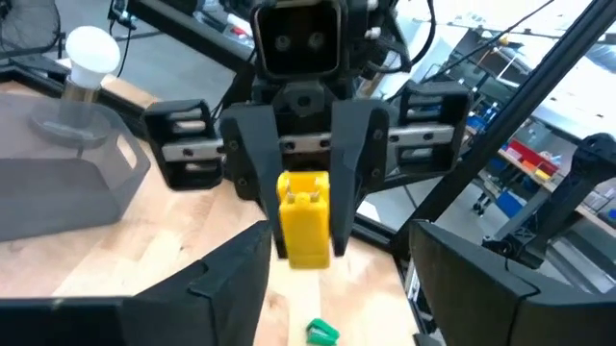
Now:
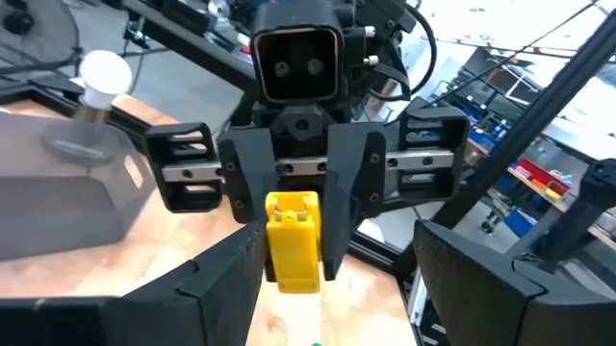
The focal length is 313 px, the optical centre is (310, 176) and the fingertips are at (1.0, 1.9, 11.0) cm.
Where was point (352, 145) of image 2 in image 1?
[356, 122]
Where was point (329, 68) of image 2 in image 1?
[331, 41]
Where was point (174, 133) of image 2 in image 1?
[173, 110]
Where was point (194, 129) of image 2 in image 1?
[194, 106]
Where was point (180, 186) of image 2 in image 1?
[181, 165]
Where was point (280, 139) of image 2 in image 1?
[281, 116]
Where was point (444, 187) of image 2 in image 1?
[443, 162]
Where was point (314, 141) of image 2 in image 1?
[315, 117]
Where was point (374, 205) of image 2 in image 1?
[375, 180]
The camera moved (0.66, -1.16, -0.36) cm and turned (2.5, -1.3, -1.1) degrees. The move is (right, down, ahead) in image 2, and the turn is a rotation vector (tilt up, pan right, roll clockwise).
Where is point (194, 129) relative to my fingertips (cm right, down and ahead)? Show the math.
In image 1: (194, 106)
Lens distortion: small
Without the rotation = (194, 106) rotated by (-2.5, 1.3, 1.1) degrees = (204, 119)
Shift in x = 204 - 194 = 10 px
Pixels from centre = 204 - 310 = -106 px
Depth = (focal length * move right - pixels from centre * move ahead) / shift = (313 * 0.66 - (-106) * (-0.36)) / 10 = (206.58 - 38.16) / 10 = 168.42 / 10 = 16.8 cm
Right of the camera = (x - centre x) * depth / focal length = (194 - 310) * 16.8 / 313 = -6.2 cm
Down from the camera = (y - centre y) * depth / focal length = (129 - 176) * 16.8 / 313 = -2.5 cm
Offset = (right, down, depth) - fingertips = (-6.2, -2.5, 16.8) - (1.0, 1.9, 11.0) = (-7.2, -4.4, 5.8) cm
Would closing now pinch that exact spot? no
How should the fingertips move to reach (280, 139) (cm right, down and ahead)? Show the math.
In image 1: (281, 116)
Lens distortion: small
Without the rotation = (281, 116) rotated by (-2.5, 1.3, 1.1) degrees = (289, 130)
Shift in x = 289 - 280 = 9 px, too small to triangulate
Estimated depth ~ 18.1 cm
Right of the camera = (x - centre x) * depth / focal length = (280 - 310) * 18.1 / 313 = -1.7 cm
Down from the camera = (y - centre y) * depth / focal length = (139 - 176) * 18.1 / 313 = -2.1 cm
Offset = (right, down, depth) - fingertips = (-1.7, -2.1, 18.1) - (1.0, 1.9, 11.0) = (-2.7, -4.0, 7.1) cm
Would closing now pinch that exact spot? no
